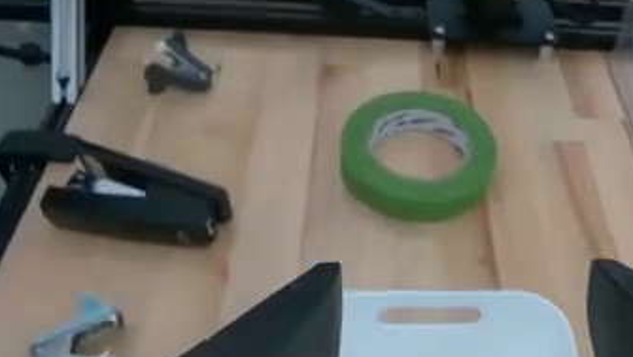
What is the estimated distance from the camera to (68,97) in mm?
541

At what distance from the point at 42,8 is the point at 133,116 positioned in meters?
0.17

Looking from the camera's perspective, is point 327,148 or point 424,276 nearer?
point 424,276

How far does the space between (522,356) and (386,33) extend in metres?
0.35

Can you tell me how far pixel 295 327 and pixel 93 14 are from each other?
571 millimetres

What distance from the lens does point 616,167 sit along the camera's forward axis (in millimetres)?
478

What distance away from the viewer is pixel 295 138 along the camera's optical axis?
506 millimetres

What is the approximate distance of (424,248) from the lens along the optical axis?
430mm

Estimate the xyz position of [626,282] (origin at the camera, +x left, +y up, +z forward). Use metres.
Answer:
(-0.048, -0.016, 0.089)

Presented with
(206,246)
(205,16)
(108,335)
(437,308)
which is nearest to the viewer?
(437,308)

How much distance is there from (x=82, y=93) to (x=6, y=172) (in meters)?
0.09

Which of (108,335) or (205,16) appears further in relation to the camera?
(205,16)

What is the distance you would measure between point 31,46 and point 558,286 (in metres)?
0.52

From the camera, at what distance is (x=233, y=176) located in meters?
0.48

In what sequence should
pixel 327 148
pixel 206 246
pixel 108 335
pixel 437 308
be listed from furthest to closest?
pixel 327 148 > pixel 206 246 > pixel 108 335 > pixel 437 308

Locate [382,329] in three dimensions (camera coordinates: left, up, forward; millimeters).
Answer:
(-38, -86, 346)

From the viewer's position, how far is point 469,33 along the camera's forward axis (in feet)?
1.85

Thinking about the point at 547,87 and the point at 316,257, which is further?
the point at 547,87

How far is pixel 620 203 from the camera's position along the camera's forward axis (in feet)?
1.48

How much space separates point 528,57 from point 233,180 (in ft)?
1.01

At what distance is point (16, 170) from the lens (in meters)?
0.49

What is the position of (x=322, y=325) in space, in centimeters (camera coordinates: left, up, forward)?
(-0.1, -2.1, 8.7)

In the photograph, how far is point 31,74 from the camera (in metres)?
0.63
